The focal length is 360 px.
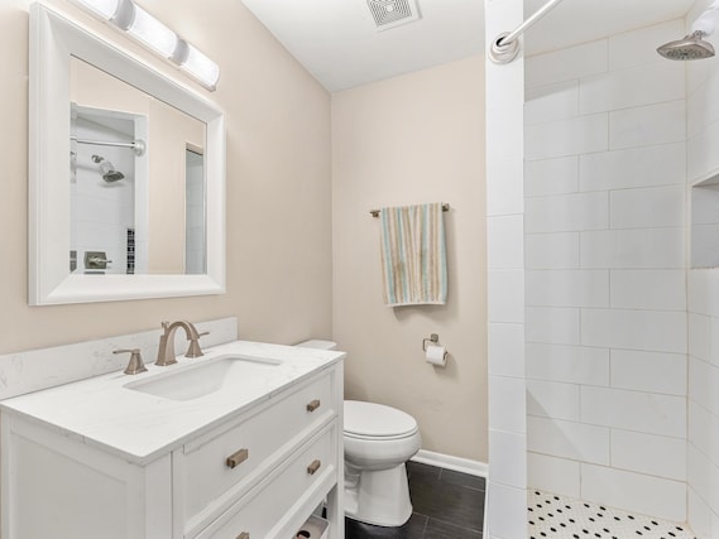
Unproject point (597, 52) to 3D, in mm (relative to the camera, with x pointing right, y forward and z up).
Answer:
(1174, 1800, 1076)

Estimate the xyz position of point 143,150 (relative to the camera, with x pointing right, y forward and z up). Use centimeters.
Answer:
(-74, 120, 40)

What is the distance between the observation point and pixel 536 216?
1.90 meters

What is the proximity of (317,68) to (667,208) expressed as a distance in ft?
6.38

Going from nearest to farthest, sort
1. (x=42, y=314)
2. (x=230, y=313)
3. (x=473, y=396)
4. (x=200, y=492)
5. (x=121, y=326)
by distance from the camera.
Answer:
(x=200, y=492)
(x=42, y=314)
(x=121, y=326)
(x=230, y=313)
(x=473, y=396)

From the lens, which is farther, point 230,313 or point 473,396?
point 473,396

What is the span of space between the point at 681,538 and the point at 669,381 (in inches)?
25.4

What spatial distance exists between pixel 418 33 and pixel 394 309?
1490 millimetres

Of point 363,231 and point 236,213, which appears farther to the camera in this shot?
point 363,231

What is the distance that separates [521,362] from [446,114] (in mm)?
1444

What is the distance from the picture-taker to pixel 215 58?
146cm

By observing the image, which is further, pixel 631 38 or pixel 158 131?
pixel 631 38

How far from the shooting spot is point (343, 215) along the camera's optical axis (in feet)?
7.67

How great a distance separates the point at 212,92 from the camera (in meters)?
1.44

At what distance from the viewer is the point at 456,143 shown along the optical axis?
2041 millimetres

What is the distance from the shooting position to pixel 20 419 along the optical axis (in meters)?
0.78

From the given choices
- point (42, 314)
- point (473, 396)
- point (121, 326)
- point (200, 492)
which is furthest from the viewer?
point (473, 396)

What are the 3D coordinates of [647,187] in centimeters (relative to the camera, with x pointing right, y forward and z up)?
(135, 172, 39)

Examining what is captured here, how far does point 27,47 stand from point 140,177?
1.34 feet

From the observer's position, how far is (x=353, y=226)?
2310mm

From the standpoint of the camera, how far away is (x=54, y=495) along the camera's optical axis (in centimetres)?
73

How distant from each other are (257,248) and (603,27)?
1.95 m

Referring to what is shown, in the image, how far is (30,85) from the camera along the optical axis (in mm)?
880
